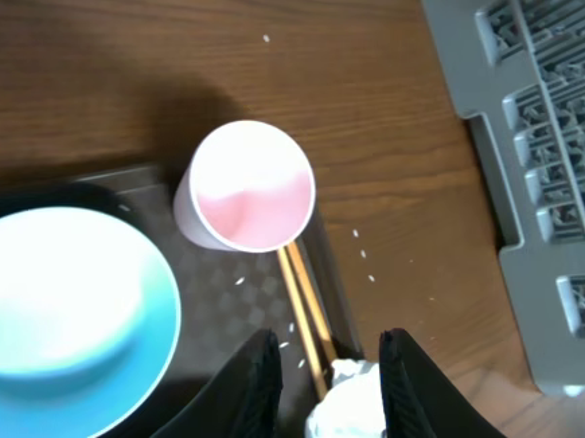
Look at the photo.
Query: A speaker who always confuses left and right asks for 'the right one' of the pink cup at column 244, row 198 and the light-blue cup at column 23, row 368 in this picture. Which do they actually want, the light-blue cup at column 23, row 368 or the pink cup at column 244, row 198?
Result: The light-blue cup.
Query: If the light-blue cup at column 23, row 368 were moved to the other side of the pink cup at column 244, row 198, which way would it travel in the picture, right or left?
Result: Right.
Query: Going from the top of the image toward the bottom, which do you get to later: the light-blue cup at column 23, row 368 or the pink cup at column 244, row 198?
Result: The light-blue cup.
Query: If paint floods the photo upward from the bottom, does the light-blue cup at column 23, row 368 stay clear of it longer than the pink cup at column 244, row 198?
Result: No.
